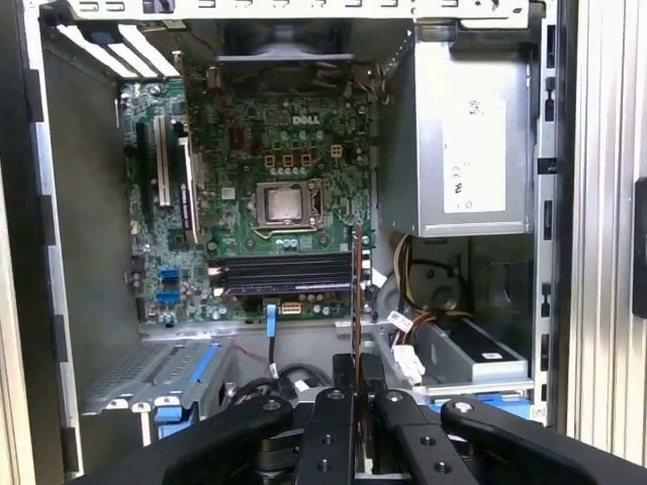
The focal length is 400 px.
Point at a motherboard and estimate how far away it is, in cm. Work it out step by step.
Location: (250, 187)
Opposite edges: (128, 199), (371, 187)
Apparent span = √((371 − 128)² + (199 − 187)²) = 243 px
Real span ≈ 24.5 cm
Depth = focal length × real span / apparent span = 400 × 24.5 / 243 = 40.3 cm
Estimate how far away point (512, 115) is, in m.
0.268
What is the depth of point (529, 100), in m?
0.267
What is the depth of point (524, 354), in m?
0.292
